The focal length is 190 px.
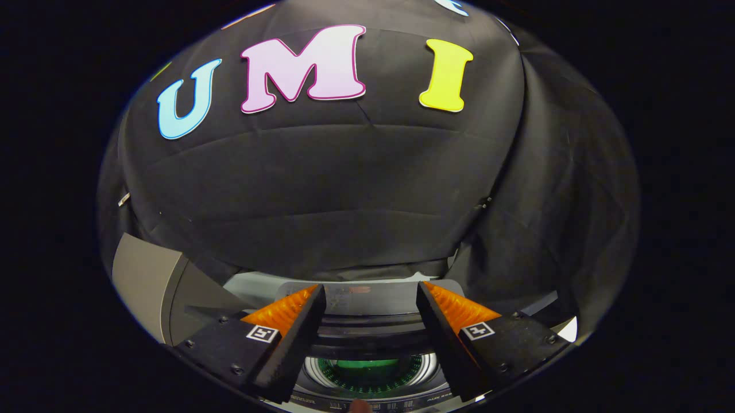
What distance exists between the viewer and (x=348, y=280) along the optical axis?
1049mm

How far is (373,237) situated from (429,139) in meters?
0.500

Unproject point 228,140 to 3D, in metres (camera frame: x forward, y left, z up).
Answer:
(0.410, 0.443, 0.260)

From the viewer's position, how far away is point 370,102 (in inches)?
16.27

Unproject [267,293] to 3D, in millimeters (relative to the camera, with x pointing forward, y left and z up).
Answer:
(1037, 710, -627)

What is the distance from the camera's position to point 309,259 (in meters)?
0.862

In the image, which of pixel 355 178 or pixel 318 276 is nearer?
pixel 355 178

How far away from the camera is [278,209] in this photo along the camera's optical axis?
625mm

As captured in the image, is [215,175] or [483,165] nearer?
[215,175]

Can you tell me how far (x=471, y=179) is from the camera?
629 millimetres

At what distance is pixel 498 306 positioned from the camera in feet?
2.241

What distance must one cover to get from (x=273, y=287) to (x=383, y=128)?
1248 mm

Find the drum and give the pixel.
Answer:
(367, 367)

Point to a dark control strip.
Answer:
[391, 405]

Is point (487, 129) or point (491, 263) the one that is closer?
point (487, 129)

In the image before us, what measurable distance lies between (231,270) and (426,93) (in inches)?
62.74

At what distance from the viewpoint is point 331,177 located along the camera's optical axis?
570 millimetres

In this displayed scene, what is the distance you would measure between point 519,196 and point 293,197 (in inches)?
32.39

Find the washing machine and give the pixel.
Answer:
(367, 321)

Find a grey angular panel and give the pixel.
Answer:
[143,280]

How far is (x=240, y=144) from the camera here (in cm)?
43.3
